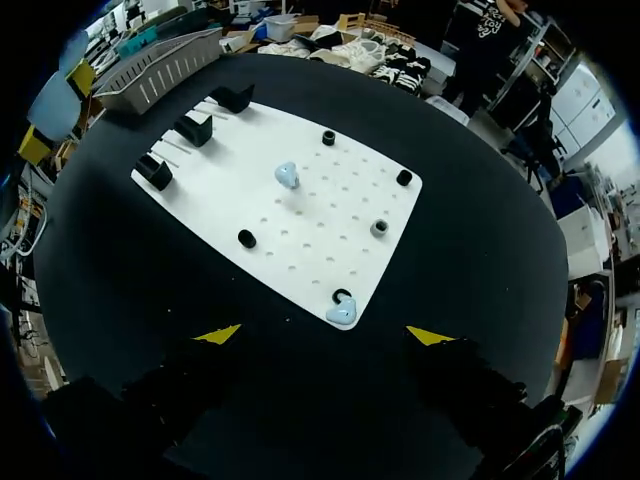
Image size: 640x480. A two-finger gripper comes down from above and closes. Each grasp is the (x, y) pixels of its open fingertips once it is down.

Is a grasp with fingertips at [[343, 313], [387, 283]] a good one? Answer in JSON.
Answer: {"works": false, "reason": "finger_hits_object"}

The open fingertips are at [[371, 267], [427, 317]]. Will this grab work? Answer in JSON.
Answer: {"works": false, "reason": "misses"}

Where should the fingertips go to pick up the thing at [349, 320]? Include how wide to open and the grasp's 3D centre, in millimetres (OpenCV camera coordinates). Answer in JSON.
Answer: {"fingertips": [[292, 312], [378, 310]], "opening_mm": 59, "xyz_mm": [8, 42, 139]}

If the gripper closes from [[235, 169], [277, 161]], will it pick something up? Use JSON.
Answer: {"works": false, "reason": "misses"}

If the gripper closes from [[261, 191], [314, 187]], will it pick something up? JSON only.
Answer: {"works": true}

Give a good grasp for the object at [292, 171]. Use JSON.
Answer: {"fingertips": [[264, 193], [311, 185]]}

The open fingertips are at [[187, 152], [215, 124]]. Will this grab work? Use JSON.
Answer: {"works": true}

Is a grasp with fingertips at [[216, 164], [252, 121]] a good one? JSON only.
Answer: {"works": false, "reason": "misses"}

